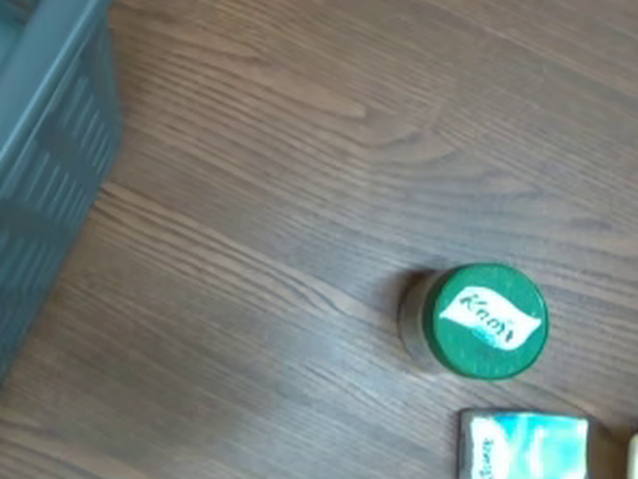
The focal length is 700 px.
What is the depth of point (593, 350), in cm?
47.3
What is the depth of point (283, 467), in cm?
45.7
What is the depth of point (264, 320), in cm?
46.6
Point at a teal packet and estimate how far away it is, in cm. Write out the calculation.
Position in the image: (522, 449)
Edge pixels: (462, 456), (585, 456)
Span in the image = 585 − 462 = 123 px
Real span ≈ 7.7 cm
Depth = focal length × real span ÷ span in the image = 700 × 7.7 ÷ 123 = 43.8 cm
